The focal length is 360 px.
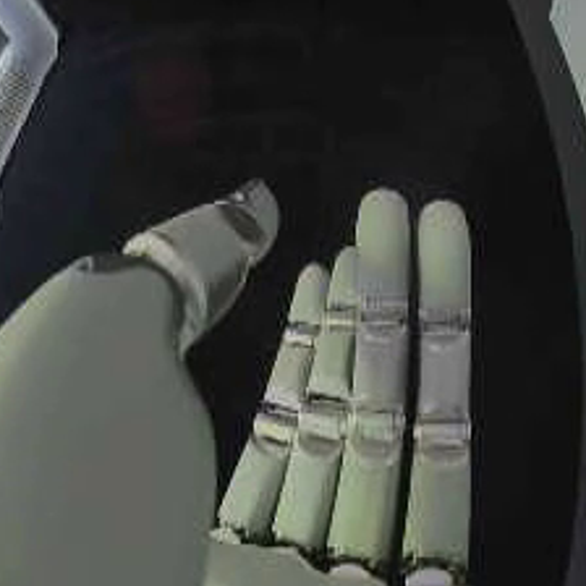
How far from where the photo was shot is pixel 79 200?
0.96m

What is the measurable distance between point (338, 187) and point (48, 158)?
102.6 cm

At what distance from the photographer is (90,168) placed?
0.99m

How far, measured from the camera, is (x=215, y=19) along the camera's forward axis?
1136mm

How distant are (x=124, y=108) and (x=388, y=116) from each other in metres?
0.84

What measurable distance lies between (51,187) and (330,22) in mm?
1027

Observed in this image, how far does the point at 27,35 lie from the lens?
1209 millimetres

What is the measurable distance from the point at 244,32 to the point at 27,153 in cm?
91.2

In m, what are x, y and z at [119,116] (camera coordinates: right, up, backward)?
(-0.558, 0.495, -1.051)

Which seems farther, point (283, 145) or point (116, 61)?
point (116, 61)

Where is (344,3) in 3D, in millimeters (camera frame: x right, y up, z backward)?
(207, 761, -1064)

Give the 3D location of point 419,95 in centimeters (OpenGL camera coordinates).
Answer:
(35.6, 42.0, -90.3)

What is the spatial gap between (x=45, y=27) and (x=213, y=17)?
2.965 feet

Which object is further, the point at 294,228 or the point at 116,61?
the point at 116,61

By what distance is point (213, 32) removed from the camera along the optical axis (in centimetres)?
111.3

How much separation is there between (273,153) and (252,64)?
12.25 inches

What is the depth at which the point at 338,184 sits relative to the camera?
0.85 m

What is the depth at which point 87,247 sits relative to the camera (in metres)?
0.89

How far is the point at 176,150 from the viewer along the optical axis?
953 mm

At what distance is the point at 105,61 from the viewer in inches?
46.70
